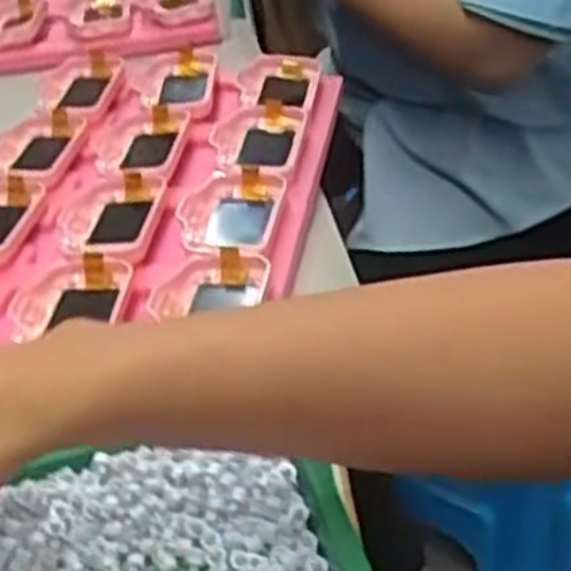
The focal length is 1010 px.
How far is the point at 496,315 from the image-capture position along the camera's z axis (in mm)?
361

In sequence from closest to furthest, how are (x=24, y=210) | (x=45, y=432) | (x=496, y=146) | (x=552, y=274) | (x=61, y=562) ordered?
1. (x=45, y=432)
2. (x=552, y=274)
3. (x=61, y=562)
4. (x=24, y=210)
5. (x=496, y=146)

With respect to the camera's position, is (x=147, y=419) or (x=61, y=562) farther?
(x=61, y=562)

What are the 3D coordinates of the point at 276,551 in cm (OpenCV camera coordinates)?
(-0.4, 11.2, 42.7)

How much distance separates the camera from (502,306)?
363 millimetres

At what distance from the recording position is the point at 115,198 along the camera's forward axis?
65.5 cm

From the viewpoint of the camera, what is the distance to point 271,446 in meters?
0.38

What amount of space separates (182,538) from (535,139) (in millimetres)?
598

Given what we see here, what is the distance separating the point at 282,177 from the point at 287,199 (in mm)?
16

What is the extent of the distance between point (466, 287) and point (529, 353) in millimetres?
34

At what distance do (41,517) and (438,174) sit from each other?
58.6 centimetres

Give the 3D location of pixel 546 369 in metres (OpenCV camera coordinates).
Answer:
(0.094, 0.030, 0.363)

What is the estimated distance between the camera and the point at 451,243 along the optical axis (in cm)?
94.1

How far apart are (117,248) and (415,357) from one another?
0.28 m

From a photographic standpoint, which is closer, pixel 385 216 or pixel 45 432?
pixel 45 432

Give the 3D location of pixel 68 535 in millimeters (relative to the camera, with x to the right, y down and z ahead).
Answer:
(-95, 109, 442)

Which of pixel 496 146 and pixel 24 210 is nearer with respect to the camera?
pixel 24 210

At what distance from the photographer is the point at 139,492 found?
0.46m

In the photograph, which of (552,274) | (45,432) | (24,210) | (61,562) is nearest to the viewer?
(45,432)

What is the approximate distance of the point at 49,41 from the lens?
0.88m

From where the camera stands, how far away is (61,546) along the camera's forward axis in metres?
0.44

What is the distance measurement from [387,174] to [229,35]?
205 mm

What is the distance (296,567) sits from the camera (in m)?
0.42
